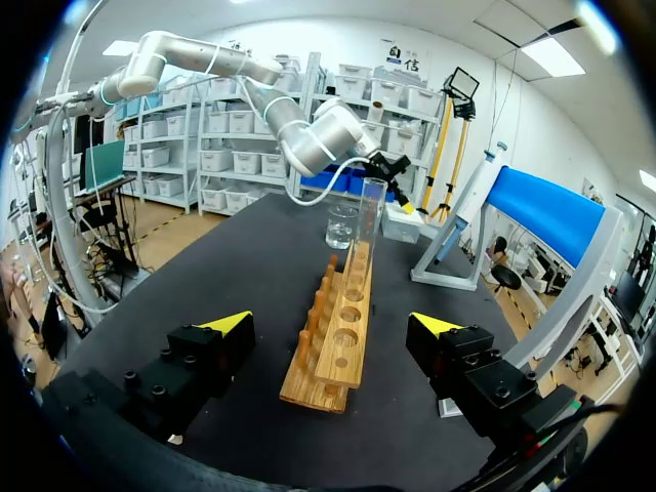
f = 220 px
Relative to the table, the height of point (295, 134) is 24 cm.
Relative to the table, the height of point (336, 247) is 0 cm.
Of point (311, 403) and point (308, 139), point (311, 403) is lower.
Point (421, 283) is 0 cm above the table.
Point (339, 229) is 5 cm above the table.
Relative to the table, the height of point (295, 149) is 20 cm.
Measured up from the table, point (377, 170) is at 17 cm.
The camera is 24 cm above the table.
